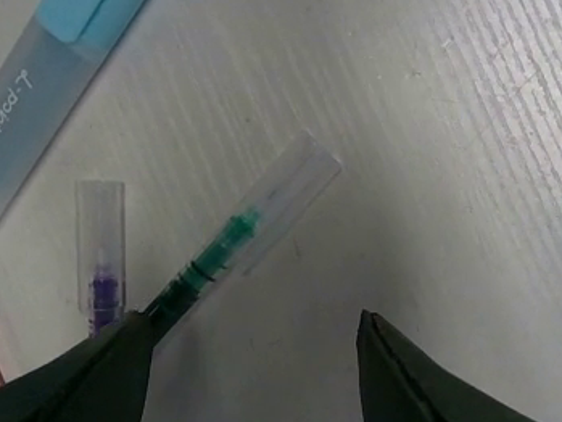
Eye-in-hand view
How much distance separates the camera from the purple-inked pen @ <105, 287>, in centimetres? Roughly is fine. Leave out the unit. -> 20
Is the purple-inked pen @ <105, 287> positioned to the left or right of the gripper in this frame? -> left
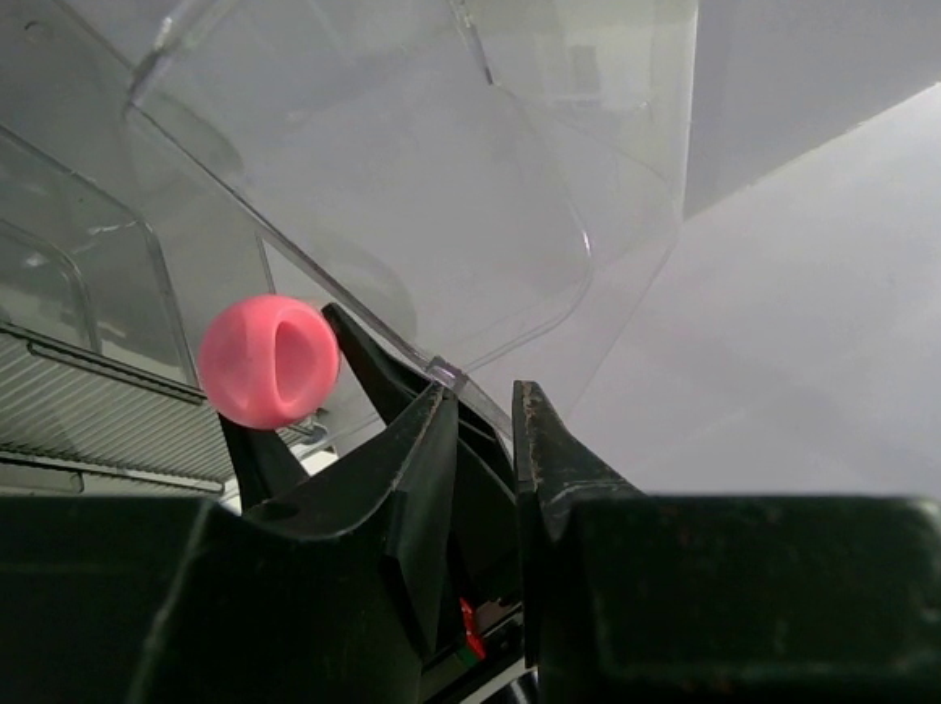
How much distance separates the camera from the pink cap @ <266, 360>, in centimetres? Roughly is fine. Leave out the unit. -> 20
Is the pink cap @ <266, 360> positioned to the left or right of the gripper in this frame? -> left
